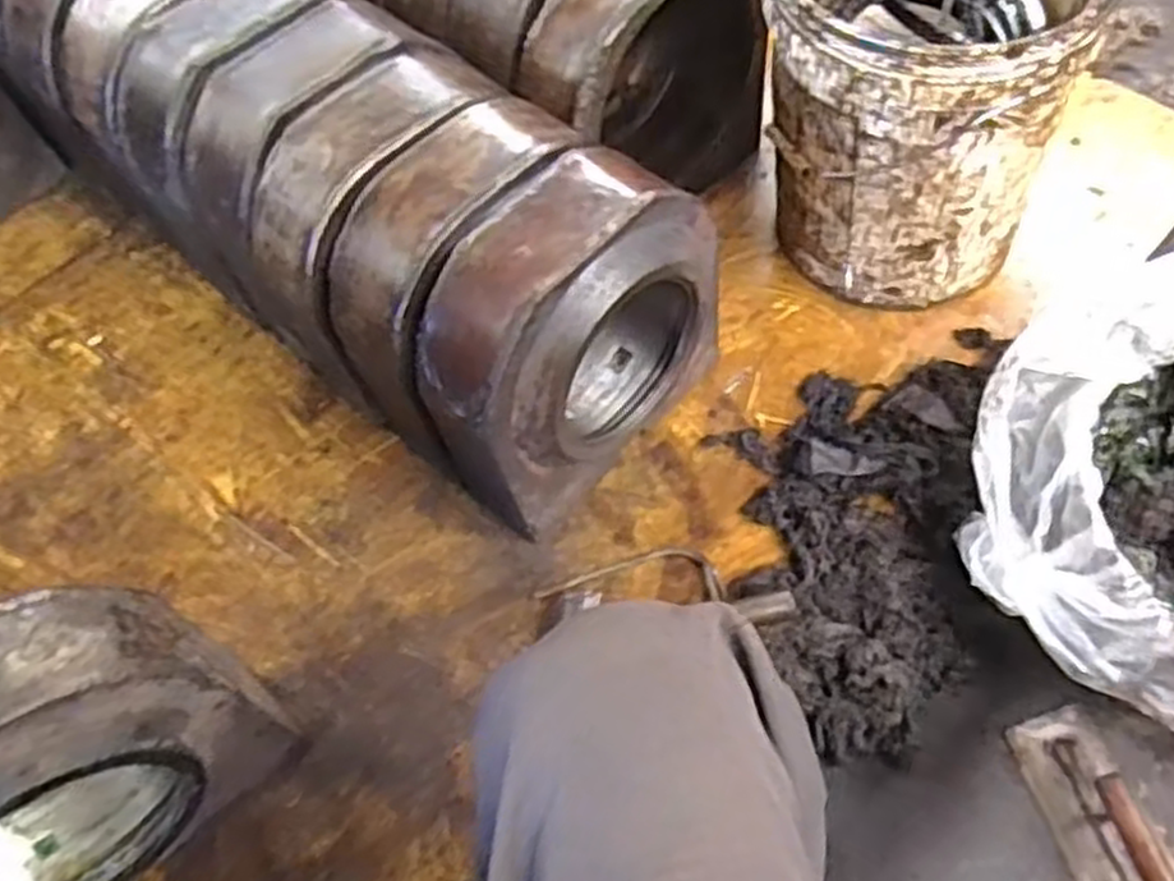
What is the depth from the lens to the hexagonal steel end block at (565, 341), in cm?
89.1
